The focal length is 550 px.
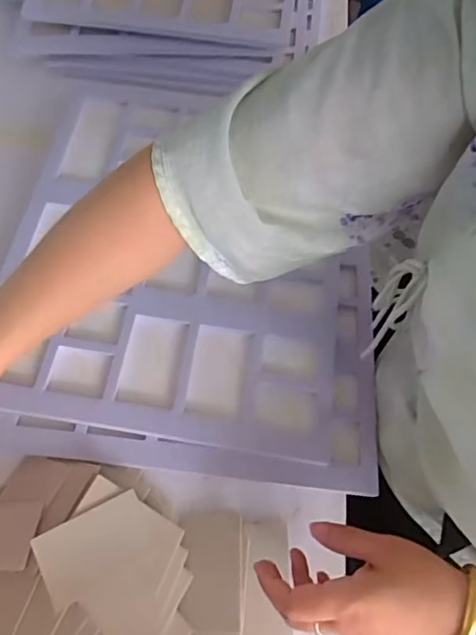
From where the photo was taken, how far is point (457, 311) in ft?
1.052

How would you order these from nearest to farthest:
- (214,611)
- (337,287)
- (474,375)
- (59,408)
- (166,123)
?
(474,375) → (214,611) → (59,408) → (337,287) → (166,123)

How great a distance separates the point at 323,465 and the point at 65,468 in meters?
0.229

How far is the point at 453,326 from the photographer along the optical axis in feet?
1.067

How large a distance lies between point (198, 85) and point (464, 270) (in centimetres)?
52.2

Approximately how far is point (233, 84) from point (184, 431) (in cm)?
47.0

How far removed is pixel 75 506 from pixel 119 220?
0.244 metres

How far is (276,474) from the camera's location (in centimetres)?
49.6

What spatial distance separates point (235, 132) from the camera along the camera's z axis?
0.332m

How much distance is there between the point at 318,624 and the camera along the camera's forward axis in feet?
1.287

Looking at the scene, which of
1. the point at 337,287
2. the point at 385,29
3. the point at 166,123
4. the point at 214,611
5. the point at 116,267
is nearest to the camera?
the point at 385,29

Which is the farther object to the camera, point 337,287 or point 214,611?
point 337,287

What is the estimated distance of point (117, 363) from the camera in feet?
1.724

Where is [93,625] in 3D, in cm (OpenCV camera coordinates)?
(-10.9, 22.9, 41.7)

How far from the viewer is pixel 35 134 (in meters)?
0.718

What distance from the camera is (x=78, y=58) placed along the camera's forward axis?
712 mm

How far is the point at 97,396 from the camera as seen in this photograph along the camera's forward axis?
1.677 feet

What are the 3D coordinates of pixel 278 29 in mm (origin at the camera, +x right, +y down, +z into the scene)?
(50, -370, 694)

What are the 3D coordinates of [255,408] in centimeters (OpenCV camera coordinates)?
(1.4, 8.3, 51.6)

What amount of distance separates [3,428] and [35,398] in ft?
0.130

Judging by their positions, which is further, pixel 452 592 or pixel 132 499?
pixel 132 499

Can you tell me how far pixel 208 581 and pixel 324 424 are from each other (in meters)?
0.166

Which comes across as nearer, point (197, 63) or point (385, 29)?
point (385, 29)
